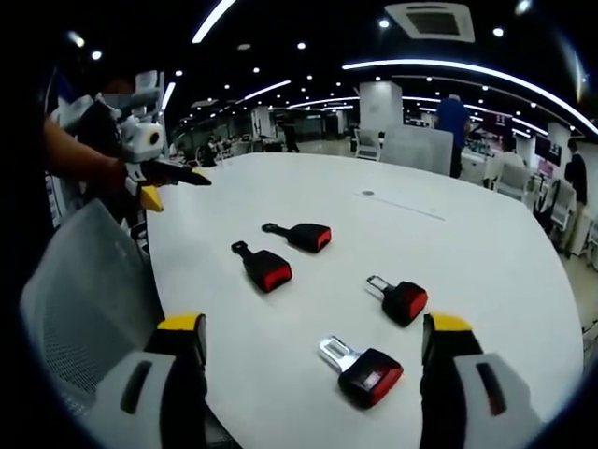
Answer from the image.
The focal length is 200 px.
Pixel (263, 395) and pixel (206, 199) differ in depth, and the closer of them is pixel (263, 395).
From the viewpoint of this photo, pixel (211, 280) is 28.3 centimetres away.
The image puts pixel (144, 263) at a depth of 31.6 centimetres.
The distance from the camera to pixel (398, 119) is 437.0 centimetres.
